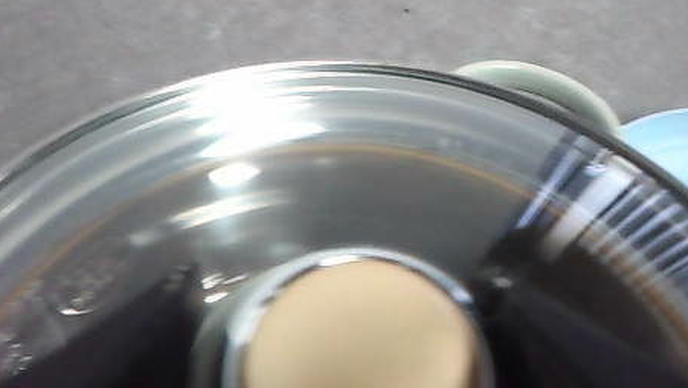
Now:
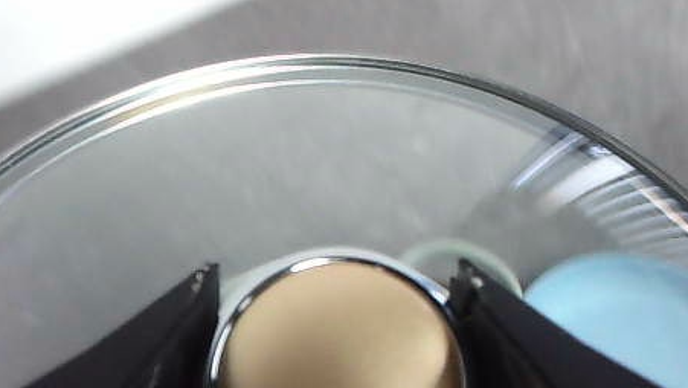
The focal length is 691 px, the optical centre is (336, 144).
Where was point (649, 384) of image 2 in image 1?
on the gripper
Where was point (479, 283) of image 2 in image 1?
on the gripper
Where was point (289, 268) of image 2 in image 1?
moved
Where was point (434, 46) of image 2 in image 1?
out of view
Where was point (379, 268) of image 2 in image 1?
moved
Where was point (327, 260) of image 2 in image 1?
moved
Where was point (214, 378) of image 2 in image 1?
on the gripper
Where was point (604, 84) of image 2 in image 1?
out of view
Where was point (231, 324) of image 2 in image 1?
moved
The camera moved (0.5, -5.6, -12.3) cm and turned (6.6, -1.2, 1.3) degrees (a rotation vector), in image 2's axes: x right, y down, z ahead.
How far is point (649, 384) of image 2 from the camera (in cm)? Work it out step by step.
Same point in image 1: it moves with the camera, so can't triangulate
Depth ≈ 8.6 cm
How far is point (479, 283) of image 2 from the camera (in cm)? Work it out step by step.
Same point in image 1: it moves with the camera, so can't triangulate
Depth ≈ 11.8 cm
